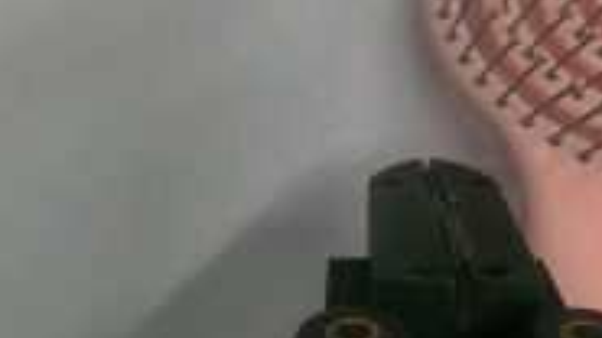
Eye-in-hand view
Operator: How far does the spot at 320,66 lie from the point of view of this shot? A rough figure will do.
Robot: 5 inches
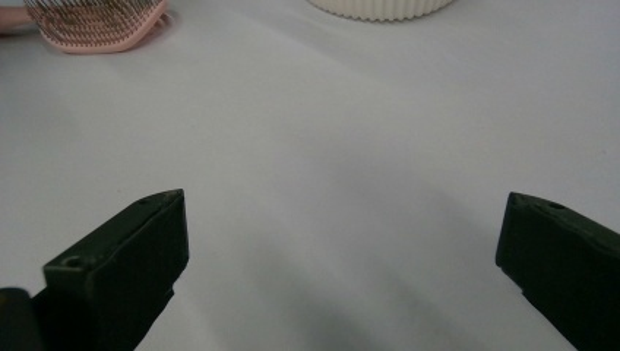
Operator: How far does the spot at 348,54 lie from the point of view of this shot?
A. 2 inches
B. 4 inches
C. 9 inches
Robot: C.
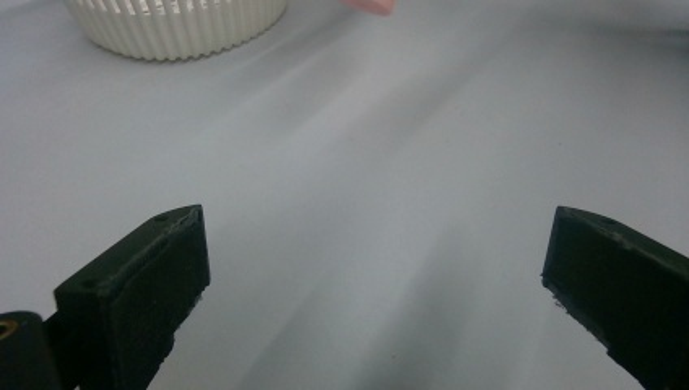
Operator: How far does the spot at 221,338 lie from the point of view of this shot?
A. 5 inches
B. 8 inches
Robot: A.
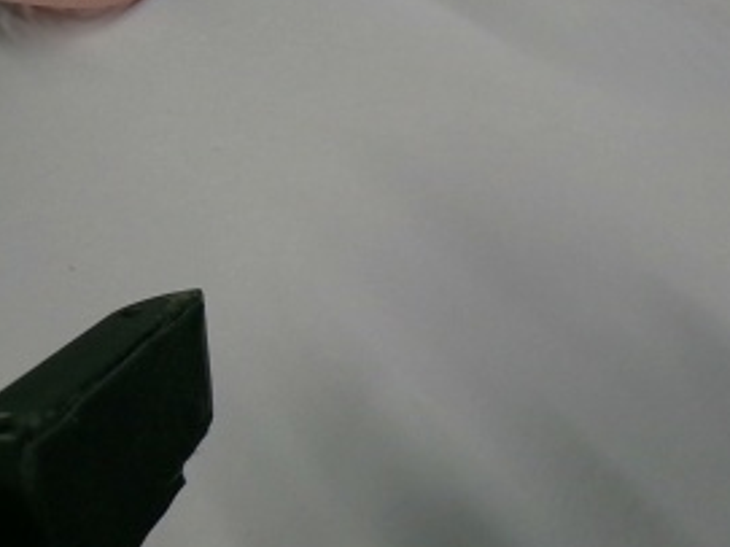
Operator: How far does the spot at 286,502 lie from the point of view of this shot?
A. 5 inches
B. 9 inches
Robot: A.
